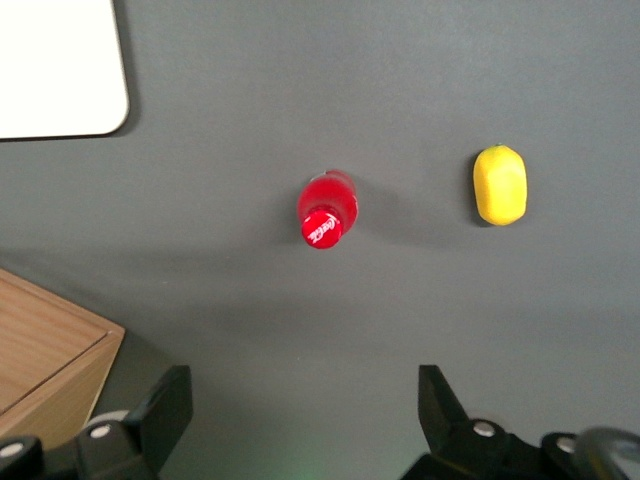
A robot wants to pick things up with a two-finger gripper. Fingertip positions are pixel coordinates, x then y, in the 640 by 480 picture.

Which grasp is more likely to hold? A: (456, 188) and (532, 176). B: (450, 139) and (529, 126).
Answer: A

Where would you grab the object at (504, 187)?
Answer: [[491, 226], [498, 141]]

